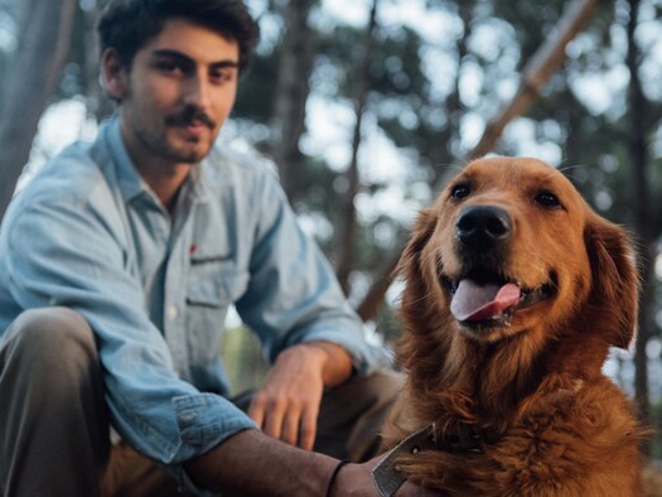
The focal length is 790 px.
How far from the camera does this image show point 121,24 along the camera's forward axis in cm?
314

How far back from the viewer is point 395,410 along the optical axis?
2.38 meters

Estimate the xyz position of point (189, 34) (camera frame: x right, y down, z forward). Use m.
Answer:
(-0.55, -0.83, 3.05)

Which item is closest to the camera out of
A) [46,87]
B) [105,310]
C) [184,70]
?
[105,310]

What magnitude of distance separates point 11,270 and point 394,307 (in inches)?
48.5

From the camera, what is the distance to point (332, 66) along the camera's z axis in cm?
1297

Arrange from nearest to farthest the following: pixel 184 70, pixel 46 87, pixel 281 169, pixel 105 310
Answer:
pixel 105 310
pixel 184 70
pixel 46 87
pixel 281 169

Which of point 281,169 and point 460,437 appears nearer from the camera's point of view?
point 460,437

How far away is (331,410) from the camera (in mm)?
2990

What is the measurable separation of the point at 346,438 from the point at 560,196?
1276 millimetres

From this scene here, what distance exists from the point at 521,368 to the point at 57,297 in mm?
1376

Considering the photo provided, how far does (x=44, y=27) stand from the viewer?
12.1 feet

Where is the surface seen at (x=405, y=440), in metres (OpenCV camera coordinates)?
(0.19, 0.50, 2.06)

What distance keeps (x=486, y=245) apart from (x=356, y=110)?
5377 millimetres

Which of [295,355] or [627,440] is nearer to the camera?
[627,440]

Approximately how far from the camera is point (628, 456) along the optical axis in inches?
80.5

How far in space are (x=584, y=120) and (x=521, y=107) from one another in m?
7.87

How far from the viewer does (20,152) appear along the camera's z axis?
3.56m

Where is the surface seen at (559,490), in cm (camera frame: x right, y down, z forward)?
(55, 58, 189)

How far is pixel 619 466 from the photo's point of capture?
2.01 metres

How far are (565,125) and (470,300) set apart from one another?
38.5 ft

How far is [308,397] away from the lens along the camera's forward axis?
2.59 meters

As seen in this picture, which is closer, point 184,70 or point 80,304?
point 80,304
